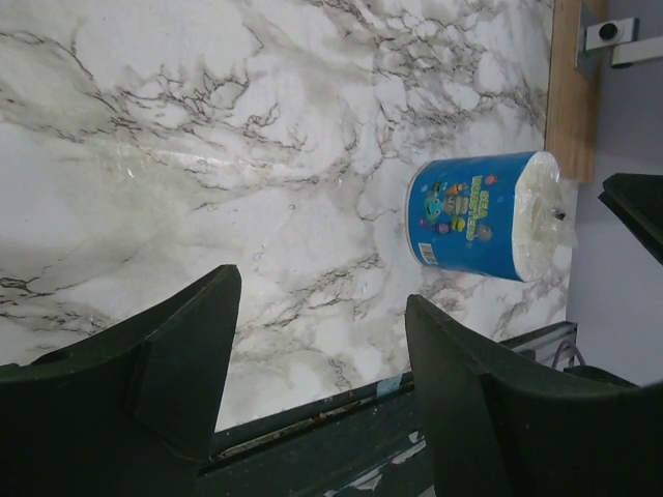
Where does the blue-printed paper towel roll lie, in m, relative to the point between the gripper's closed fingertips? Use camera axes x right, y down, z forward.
(0.127, -0.050, 0.175)
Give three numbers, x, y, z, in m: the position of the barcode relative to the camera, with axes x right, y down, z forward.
(0.084, -0.005, 0.376)
